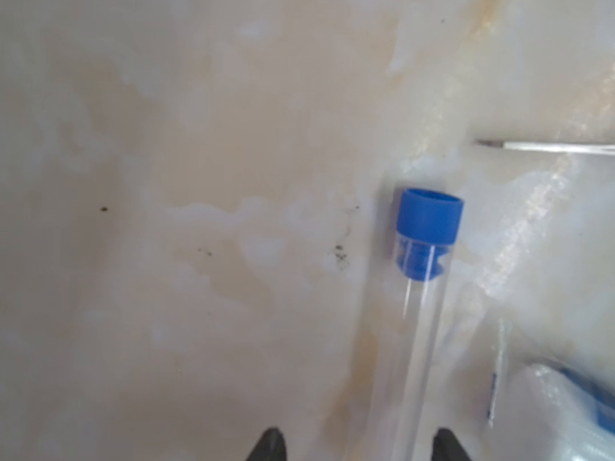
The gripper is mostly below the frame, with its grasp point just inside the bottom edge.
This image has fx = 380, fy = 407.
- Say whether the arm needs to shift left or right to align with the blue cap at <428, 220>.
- Right
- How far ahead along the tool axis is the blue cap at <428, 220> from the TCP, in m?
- 0.022 m
